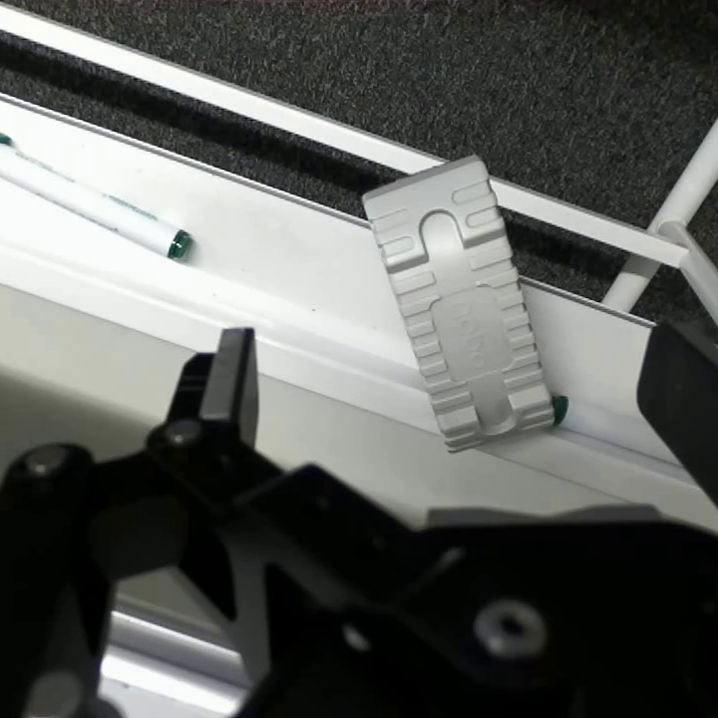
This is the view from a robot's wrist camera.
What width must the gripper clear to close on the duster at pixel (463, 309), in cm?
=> It's about 4.9 cm across.
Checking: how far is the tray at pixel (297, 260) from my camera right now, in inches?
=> The depth is 13.2 in.
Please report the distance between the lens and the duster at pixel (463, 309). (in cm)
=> About 28.0 cm from the camera.
